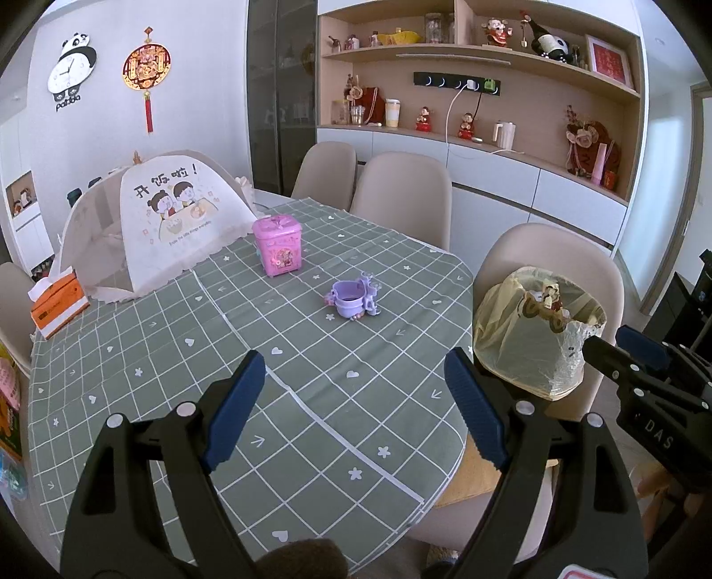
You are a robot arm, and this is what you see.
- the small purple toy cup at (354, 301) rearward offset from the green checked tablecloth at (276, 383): 73 millimeters.
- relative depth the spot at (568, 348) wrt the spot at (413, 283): -174 millimeters.
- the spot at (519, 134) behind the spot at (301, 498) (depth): 813 millimeters.
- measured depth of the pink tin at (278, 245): 457 millimeters.
